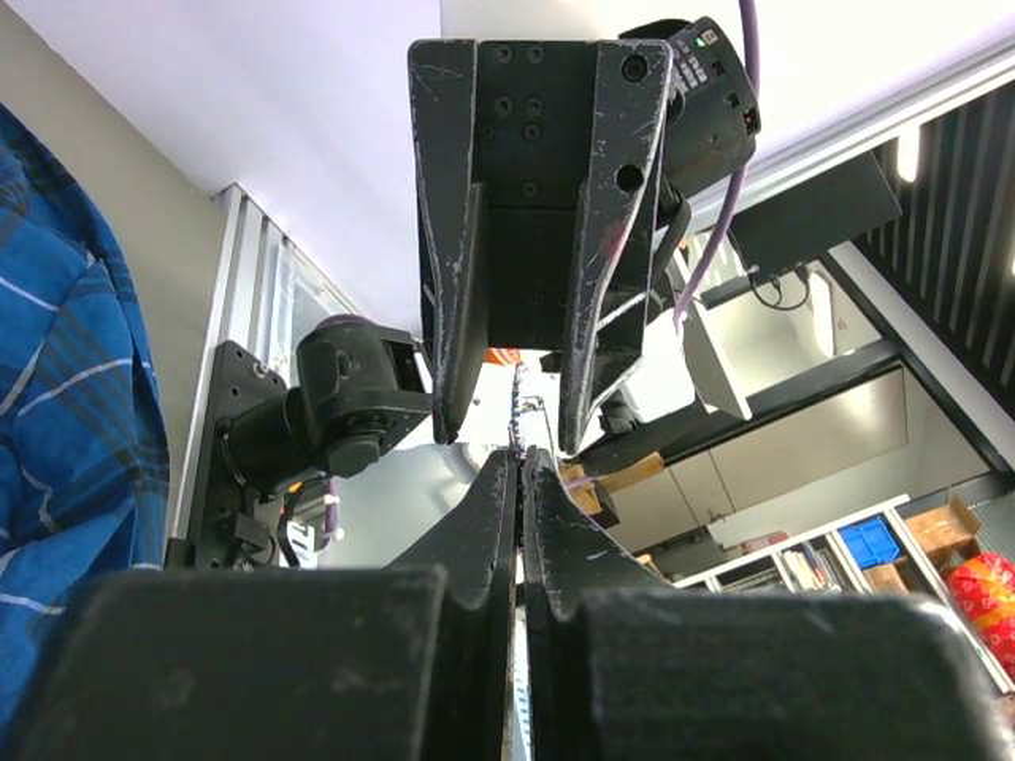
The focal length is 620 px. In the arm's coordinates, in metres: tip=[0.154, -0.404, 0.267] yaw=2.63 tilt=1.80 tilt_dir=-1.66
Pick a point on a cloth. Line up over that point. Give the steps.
Cloth: pixel (83, 435)
Going straight down, the gripper lands at: (519, 461)
Gap right in the picture ≈ -0.054 m
Gap up in the picture ≈ 0.123 m
Picture right, in the arm's axes = (cos(yaw), sin(yaw)) = (cos(2.63), sin(2.63)) = (-0.872, 0.490)
Picture up, in the arm's axes = (-sin(yaw), cos(yaw)) = (-0.490, -0.872)
Move = gap right × picture right + gap up × picture up = -0.054 × (-0.872, 0.490) + 0.123 × (-0.490, -0.872) = (-0.013, -0.134) m
New position = tip + move = (0.154, -0.404) + (-0.013, -0.134) = (0.141, -0.538) m
Distance to move = √((-0.013)² + (-0.134)²) = 0.135 m
Lined up to begin with (within 0.02 m)? 0.135 ≥ 0.02, so no
